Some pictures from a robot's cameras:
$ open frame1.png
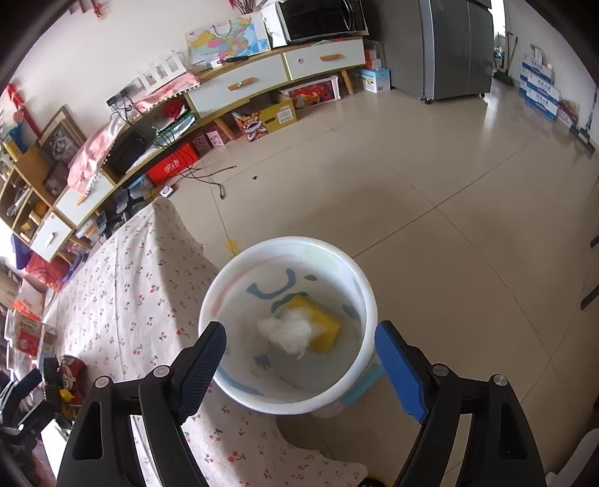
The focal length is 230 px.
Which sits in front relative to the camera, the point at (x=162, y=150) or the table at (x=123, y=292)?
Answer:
The table at (x=123, y=292)
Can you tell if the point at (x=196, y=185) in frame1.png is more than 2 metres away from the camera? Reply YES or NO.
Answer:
NO
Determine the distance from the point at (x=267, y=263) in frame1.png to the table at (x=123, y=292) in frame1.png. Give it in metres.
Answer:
About 0.238 metres
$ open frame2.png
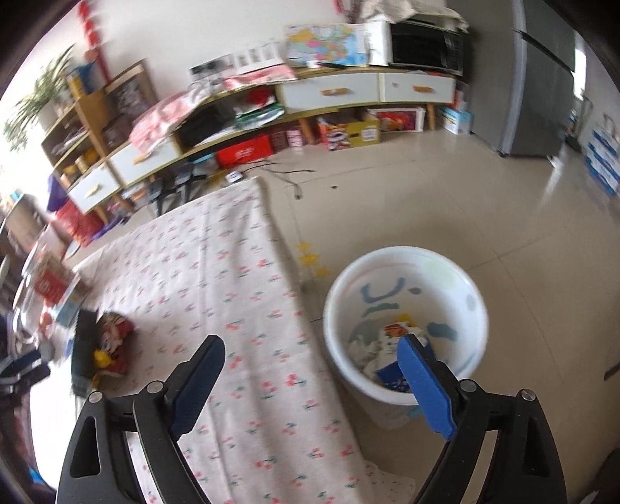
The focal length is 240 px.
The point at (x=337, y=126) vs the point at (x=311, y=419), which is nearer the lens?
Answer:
The point at (x=311, y=419)
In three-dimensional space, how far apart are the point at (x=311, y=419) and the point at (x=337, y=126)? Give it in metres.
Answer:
About 1.126 metres
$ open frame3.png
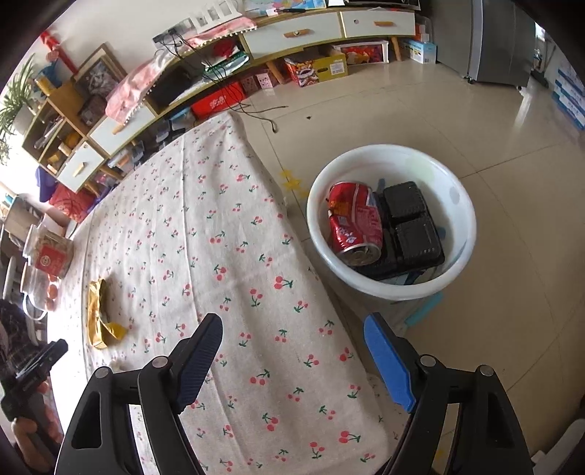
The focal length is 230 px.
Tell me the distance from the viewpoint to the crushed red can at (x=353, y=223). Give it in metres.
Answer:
About 0.225 metres
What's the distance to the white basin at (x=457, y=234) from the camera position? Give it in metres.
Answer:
About 0.210 metres
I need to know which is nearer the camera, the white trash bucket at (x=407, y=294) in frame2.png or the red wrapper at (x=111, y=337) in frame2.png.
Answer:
The red wrapper
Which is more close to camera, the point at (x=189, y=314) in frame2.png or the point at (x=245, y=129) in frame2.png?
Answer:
The point at (x=189, y=314) in frame2.png
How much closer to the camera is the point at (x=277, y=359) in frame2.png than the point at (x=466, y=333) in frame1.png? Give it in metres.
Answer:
0.192 metres
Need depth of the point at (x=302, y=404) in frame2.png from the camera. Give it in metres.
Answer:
About 0.200 metres
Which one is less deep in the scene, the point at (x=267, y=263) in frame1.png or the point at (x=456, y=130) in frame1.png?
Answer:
The point at (x=267, y=263) in frame1.png
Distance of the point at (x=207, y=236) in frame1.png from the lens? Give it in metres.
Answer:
About 0.747 metres
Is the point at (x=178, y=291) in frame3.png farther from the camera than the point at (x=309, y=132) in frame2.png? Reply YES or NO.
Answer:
NO
